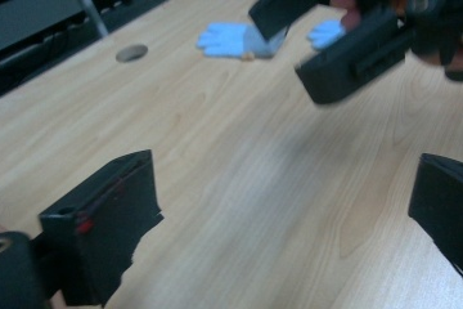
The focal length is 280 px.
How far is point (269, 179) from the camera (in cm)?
25.9
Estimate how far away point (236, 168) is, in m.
0.27
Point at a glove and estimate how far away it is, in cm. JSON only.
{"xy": [232, 40], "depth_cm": 40.4}
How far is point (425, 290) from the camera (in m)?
0.19
